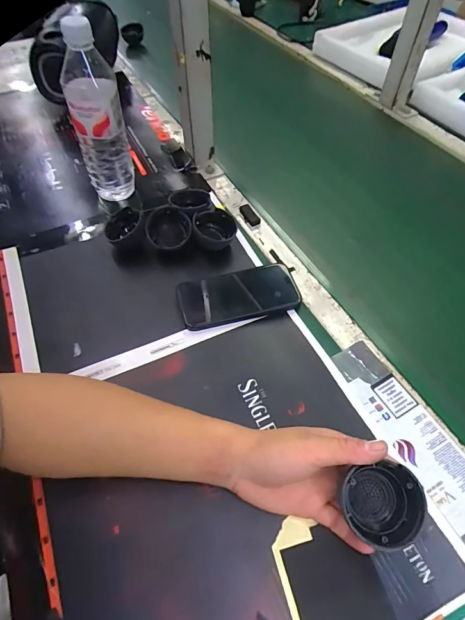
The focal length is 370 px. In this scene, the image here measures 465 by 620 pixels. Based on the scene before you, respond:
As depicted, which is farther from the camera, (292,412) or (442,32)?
(442,32)

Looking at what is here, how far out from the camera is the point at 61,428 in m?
0.302

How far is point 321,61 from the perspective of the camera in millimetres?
905

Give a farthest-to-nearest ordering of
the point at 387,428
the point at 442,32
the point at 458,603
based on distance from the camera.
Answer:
the point at 442,32 > the point at 387,428 > the point at 458,603

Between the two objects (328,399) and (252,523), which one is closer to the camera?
(252,523)

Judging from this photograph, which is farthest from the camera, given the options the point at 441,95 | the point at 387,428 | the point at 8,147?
the point at 441,95

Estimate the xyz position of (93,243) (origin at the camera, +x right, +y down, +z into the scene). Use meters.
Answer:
(-0.187, -0.089, 0.492)

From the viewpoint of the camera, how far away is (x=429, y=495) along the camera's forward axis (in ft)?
1.102

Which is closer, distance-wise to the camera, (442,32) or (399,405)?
(399,405)

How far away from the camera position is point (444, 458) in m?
0.352

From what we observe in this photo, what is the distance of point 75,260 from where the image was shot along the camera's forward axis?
1.654 ft

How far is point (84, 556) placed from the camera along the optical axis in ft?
1.017

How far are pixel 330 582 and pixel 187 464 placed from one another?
0.490 feet

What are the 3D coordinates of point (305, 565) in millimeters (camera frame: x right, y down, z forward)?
(62, 214, 307)

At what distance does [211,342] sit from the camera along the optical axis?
0.433 metres

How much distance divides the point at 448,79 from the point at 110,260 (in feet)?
2.579

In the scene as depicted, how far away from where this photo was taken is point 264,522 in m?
0.323

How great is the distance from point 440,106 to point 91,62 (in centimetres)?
70.1

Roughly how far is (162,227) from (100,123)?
15.2 cm

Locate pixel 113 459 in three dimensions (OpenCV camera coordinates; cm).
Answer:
(-10.2, 12.8, 31.5)

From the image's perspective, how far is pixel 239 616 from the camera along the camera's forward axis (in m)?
0.286

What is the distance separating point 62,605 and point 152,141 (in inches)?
26.57

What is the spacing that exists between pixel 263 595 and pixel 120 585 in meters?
0.115
